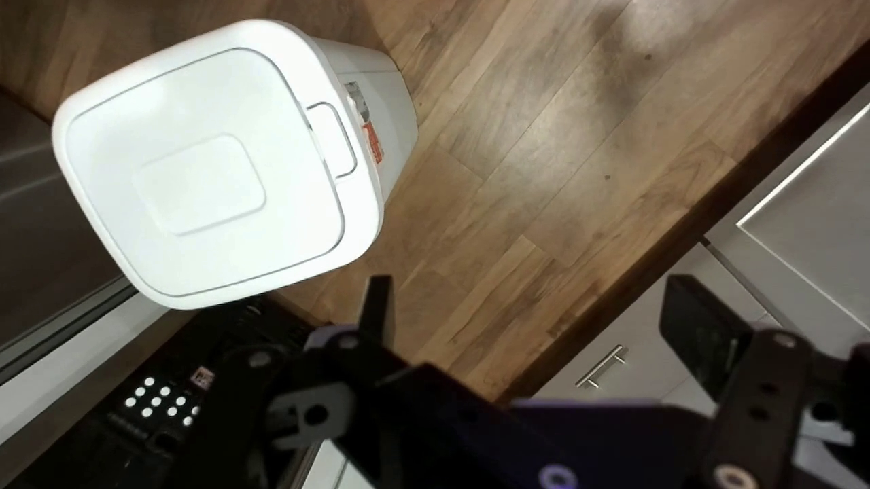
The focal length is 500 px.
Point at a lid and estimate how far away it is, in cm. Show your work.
Location: (192, 160)
Endpoints: (149, 58), (242, 281)
Span in the image = sqrt((242 - 149)^2 + (281 - 58)^2) = 242 px
True span ≈ 28.9 cm
Depth = focal length * true span / span in the image = 500 * 28.9 / 242 = 59.7 cm
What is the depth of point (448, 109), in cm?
111.7
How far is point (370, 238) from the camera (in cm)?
62.6
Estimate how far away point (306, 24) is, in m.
1.088
